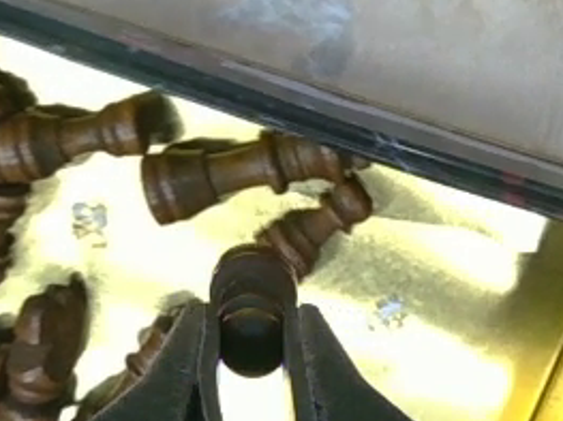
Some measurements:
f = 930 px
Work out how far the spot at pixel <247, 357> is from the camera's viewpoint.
About 5.5 inches.

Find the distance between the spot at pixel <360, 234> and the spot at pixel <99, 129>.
approx 2.6 inches

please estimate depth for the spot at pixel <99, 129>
About 8.3 inches.

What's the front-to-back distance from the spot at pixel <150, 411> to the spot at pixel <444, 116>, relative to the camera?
4.9 inches.

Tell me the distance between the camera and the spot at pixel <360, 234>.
Approximately 8.9 inches.

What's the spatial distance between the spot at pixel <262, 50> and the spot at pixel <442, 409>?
Estimated: 3.9 inches.

